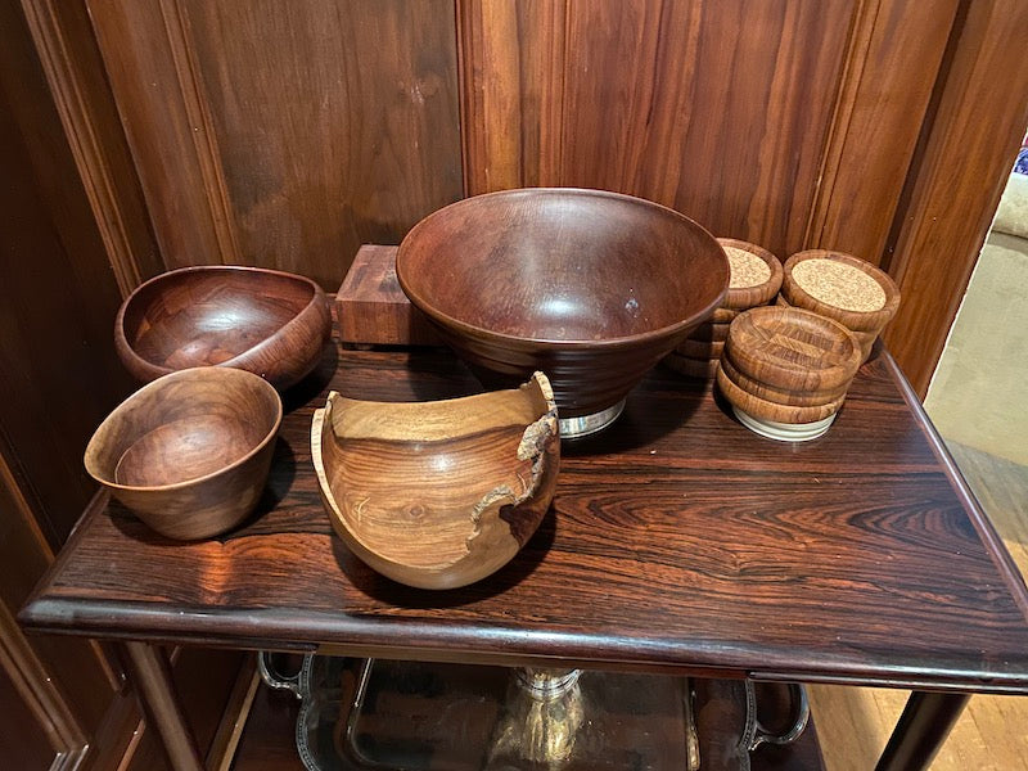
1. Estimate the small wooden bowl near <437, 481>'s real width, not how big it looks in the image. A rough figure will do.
Approx. 161 mm.
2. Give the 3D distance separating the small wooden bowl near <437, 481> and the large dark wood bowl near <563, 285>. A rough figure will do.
Approx. 194 mm.
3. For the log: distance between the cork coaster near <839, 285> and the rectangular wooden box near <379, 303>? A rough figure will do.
Approx. 361 mm.
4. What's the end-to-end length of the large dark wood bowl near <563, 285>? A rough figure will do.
Approx. 247 mm.
